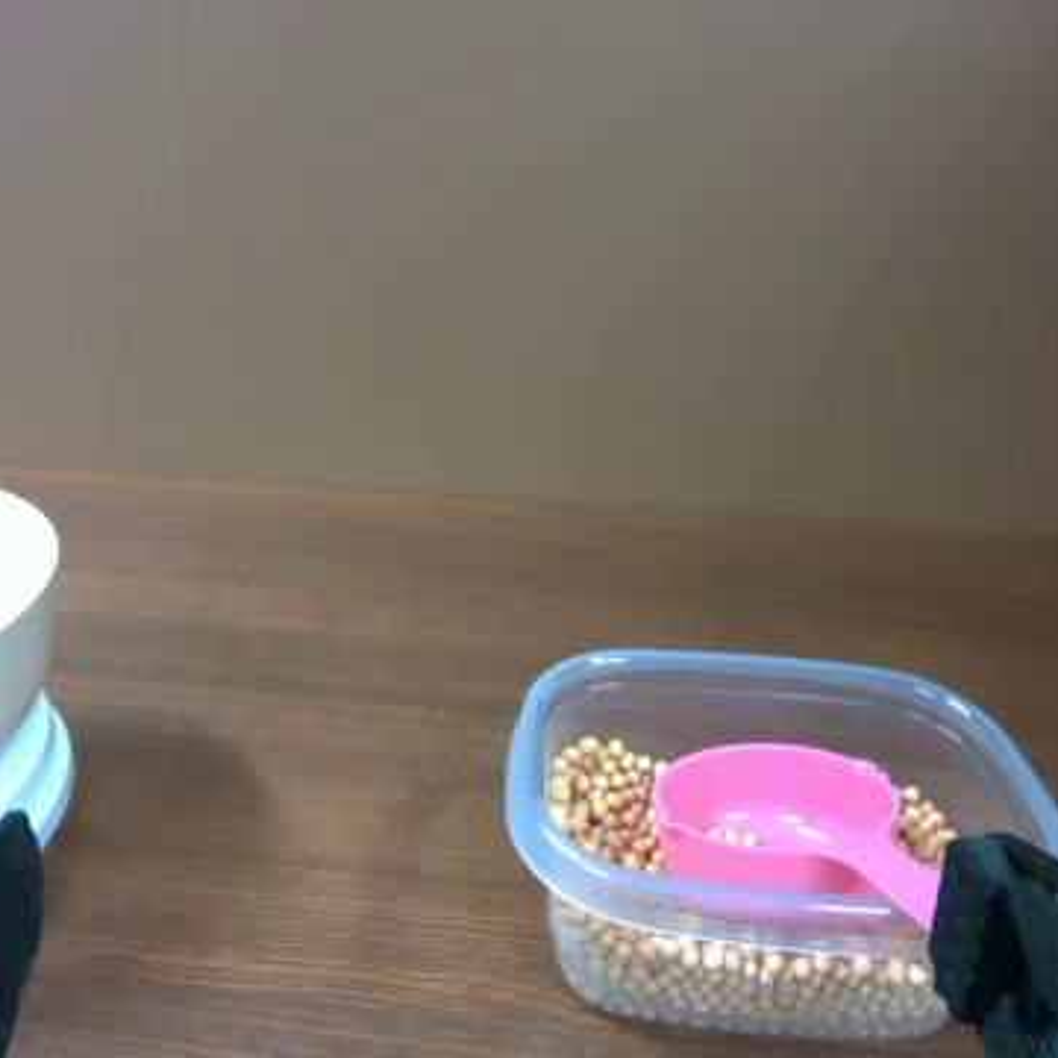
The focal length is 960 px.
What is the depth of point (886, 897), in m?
0.240
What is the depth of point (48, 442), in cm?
63.5
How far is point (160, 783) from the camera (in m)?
0.370
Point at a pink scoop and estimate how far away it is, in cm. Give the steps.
Location: (792, 794)
Edge pixels: (657, 793), (893, 842)
Span in the image = √((893 - 657)² + (842 - 793)²) = 241 px
Real span ≈ 7.3 cm
Distance = focal length × real span / span in the image = 960 × 7.3 / 241 = 29.1 cm
